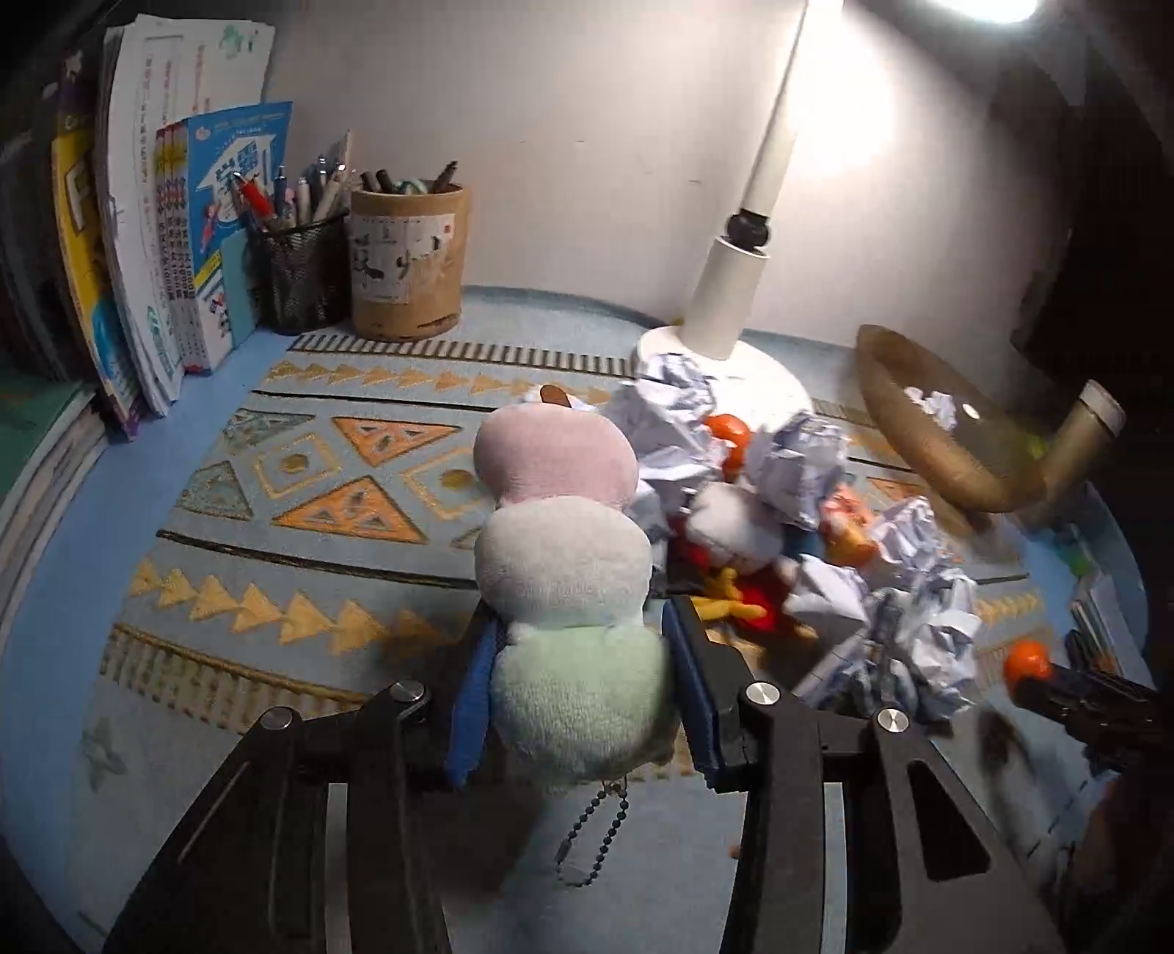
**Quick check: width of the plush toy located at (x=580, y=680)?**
4.0 cm

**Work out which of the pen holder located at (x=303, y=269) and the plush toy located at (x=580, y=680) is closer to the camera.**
the plush toy

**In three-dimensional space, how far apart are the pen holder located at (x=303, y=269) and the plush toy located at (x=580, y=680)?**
38.1 cm

